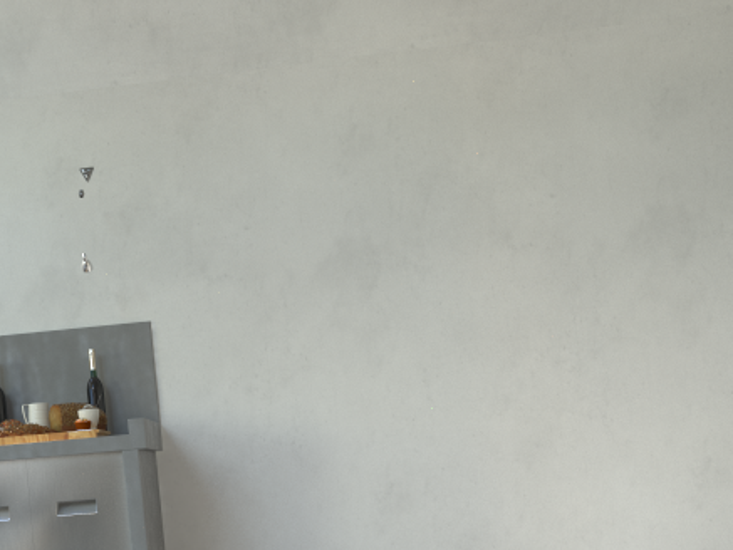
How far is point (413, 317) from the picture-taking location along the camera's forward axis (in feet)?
17.7

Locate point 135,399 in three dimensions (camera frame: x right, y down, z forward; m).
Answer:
(-0.84, 0.45, 5.30)

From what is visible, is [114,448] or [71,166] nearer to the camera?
[114,448]

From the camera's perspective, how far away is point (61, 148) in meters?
5.42

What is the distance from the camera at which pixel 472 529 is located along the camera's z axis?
530 centimetres

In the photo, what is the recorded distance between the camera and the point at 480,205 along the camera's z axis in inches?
215

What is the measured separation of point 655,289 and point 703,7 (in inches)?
39.3

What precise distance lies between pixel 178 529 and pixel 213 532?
0.42 feet

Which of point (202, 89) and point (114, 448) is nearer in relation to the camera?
point (114, 448)

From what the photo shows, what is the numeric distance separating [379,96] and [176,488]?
5.26ft

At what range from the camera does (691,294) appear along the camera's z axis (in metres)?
5.44

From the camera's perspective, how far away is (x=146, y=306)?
17.6 ft

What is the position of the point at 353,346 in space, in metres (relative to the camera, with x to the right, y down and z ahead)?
(-0.05, 0.26, 5.37)

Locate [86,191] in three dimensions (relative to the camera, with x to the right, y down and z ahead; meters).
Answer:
(-1.03, -0.31, 5.40)

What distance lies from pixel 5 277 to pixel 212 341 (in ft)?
2.64

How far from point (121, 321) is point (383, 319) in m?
0.95

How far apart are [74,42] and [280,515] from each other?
186 cm

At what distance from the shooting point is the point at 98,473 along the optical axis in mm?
4728

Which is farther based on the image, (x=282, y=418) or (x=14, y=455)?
(x=282, y=418)

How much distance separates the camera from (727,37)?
18.3 ft

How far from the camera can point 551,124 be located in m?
5.50
